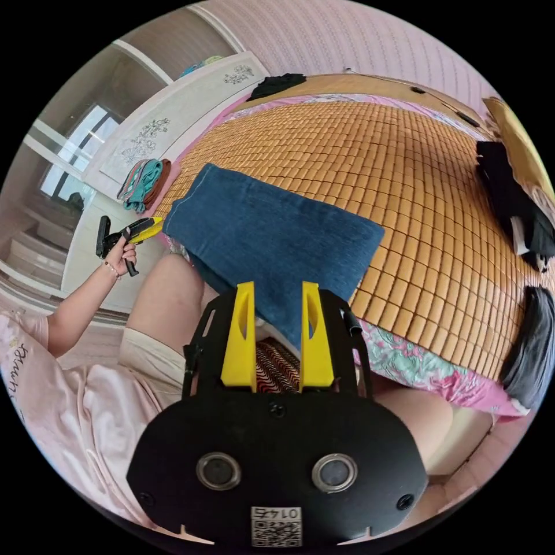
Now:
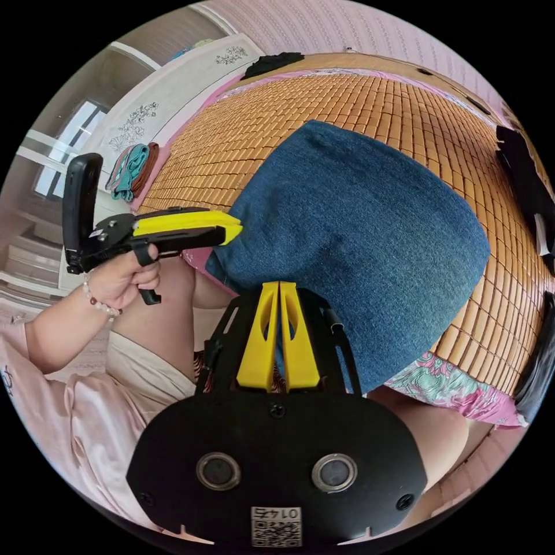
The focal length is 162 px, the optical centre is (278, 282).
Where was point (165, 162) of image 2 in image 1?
[176, 178]
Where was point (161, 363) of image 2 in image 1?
[172, 354]
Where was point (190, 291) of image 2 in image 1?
[198, 297]
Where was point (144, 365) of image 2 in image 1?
[157, 355]
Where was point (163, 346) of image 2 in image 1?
[175, 340]
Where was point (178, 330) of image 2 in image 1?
[188, 328]
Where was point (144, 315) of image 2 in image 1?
[158, 313]
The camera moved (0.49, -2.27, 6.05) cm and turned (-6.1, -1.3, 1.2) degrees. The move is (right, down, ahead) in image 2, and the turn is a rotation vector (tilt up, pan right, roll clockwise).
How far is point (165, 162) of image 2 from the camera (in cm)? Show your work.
Match in image 1: (176, 178)
Lens distortion: too large to triangulate
Depth ≈ 53.9 cm
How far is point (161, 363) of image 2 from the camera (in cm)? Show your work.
Match in image 1: (172, 354)
Lens distortion: too large to triangulate
Depth ≈ 21.1 cm
